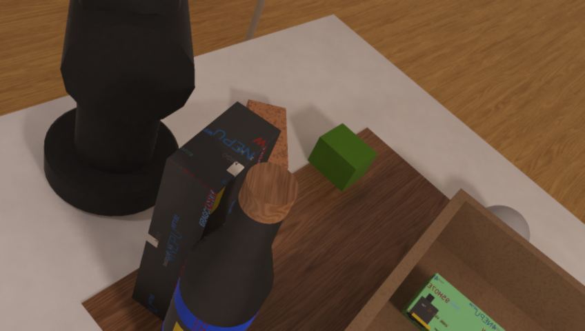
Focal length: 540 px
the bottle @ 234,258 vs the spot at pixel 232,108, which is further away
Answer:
The spot at pixel 232,108.
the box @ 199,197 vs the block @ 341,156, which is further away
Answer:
The block.
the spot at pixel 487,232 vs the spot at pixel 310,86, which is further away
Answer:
The spot at pixel 310,86.
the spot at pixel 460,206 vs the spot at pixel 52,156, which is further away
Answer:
The spot at pixel 460,206.
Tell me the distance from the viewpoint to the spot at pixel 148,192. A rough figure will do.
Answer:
Roughly 51 cm.
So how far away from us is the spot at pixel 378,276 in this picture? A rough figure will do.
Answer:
Roughly 57 cm.
